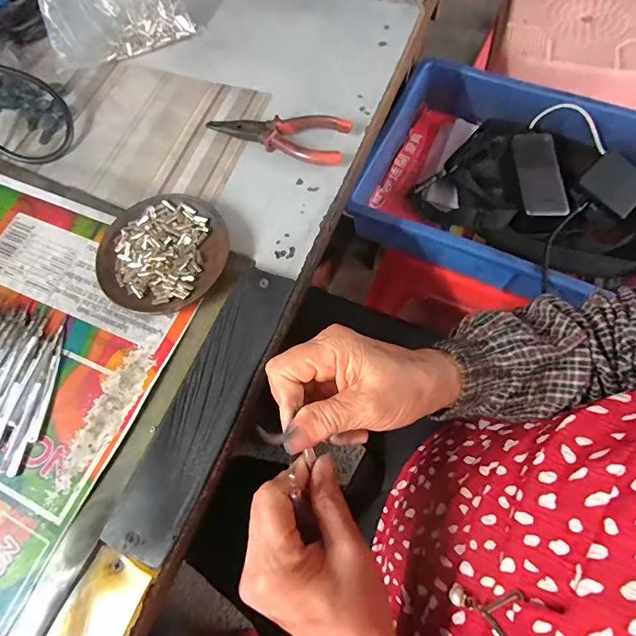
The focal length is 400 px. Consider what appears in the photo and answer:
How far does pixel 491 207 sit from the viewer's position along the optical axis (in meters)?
0.540

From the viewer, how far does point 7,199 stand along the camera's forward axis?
0.395 metres

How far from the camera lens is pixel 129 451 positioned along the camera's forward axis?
301 millimetres

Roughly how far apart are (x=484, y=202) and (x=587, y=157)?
177 mm

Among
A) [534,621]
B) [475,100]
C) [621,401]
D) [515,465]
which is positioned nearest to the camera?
[534,621]

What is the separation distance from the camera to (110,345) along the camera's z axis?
33.2 centimetres

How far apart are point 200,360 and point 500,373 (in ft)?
0.722

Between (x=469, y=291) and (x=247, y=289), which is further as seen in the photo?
(x=469, y=291)

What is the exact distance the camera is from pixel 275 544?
0.211 meters

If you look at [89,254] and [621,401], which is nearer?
[621,401]

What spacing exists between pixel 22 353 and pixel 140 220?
14.6 centimetres

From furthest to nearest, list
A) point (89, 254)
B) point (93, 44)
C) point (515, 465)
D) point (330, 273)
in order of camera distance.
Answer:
1. point (330, 273)
2. point (93, 44)
3. point (89, 254)
4. point (515, 465)

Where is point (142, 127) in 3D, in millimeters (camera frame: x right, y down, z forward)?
(-190, -206, 428)

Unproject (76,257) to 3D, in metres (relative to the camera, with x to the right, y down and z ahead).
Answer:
(-0.223, -0.056, 0.365)

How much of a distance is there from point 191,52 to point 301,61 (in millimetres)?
133

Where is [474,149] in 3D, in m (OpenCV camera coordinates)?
(0.227, -0.245, 0.582)

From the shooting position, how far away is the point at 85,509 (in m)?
0.285

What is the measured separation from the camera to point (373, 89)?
43.5cm

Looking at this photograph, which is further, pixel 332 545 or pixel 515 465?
pixel 515 465

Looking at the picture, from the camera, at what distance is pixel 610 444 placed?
0.745 ft

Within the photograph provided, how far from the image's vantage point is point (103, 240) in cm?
36.7

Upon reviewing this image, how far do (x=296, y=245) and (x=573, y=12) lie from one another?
2.636 feet

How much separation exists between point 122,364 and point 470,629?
11.94 inches
